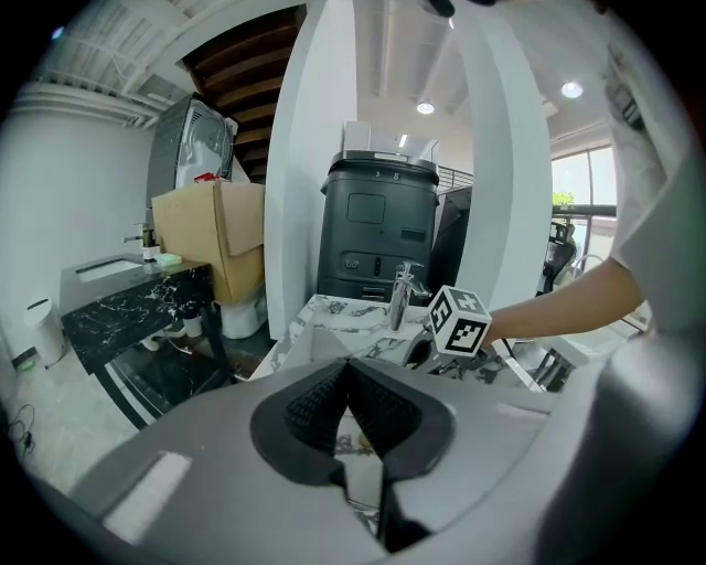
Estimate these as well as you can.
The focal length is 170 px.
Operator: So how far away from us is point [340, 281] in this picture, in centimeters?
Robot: around 79.0 centimeters
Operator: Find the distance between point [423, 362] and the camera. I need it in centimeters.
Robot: around 26.8 centimeters
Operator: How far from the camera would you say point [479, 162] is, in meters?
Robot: around 0.478 meters
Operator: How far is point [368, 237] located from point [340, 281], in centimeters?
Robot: around 24.6 centimeters
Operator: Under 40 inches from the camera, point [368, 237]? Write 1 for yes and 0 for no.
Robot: 1
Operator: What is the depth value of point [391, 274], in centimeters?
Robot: around 75.8 centimeters
